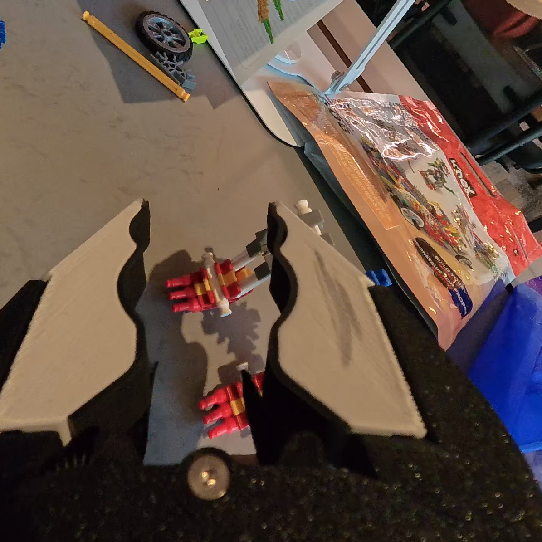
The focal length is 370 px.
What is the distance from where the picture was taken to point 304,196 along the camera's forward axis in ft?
0.94

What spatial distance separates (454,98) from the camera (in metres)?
1.28

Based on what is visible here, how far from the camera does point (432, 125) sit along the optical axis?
49.9cm

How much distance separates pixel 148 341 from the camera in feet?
0.55

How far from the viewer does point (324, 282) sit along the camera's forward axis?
3.81 inches

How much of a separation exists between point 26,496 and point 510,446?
7.4 cm

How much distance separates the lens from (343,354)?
0.260ft

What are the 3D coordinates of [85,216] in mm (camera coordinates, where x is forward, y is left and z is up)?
(169, 94, 28)

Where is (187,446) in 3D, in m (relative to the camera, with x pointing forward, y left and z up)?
(0.162, 0.038, -0.076)

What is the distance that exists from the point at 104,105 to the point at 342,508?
0.747 ft

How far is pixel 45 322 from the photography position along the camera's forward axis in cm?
7.4

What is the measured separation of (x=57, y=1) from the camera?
0.685 feet

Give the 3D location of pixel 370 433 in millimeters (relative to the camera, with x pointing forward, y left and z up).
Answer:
(67, -16, -27)

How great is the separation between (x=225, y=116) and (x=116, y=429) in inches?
9.72

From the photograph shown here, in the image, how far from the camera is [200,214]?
21.6cm
